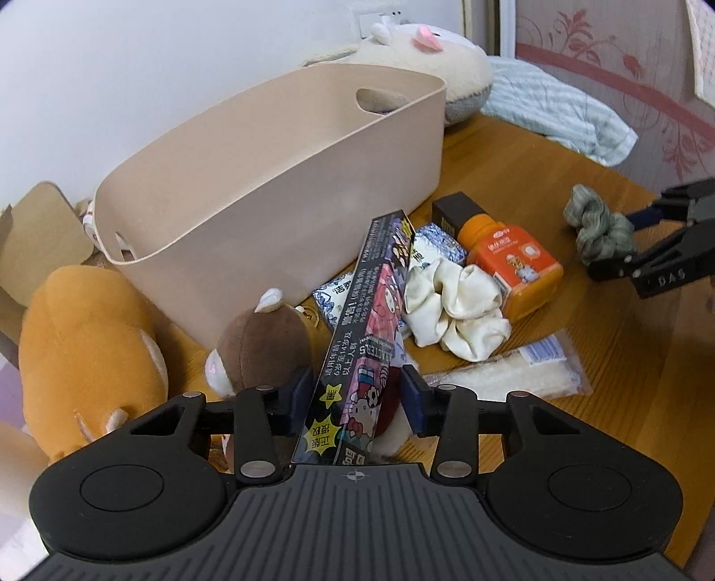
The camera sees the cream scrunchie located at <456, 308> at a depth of 19.5 cm.
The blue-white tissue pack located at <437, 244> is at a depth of 24.9 cm.
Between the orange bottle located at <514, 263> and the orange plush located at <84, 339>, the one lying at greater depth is the orange bottle.
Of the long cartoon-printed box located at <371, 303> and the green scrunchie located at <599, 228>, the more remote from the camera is the green scrunchie.
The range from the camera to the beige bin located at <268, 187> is 16.2 cm.
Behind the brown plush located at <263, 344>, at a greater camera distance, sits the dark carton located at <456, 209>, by 9.4 cm.
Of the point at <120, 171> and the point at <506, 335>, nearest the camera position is the point at <506, 335>.
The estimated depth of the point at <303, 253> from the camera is 21.6 cm.
